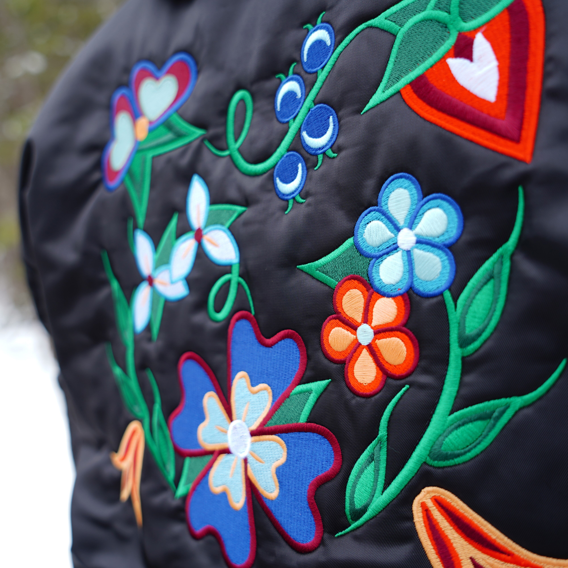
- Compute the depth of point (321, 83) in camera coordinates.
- 45.2 centimeters
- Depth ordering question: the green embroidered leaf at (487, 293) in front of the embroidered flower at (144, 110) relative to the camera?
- Yes
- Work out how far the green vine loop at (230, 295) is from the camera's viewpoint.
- 49.9 centimeters
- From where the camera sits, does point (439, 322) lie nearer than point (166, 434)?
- Yes
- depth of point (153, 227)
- 55.6 centimeters
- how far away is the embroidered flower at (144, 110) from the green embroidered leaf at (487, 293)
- 31.1 centimeters
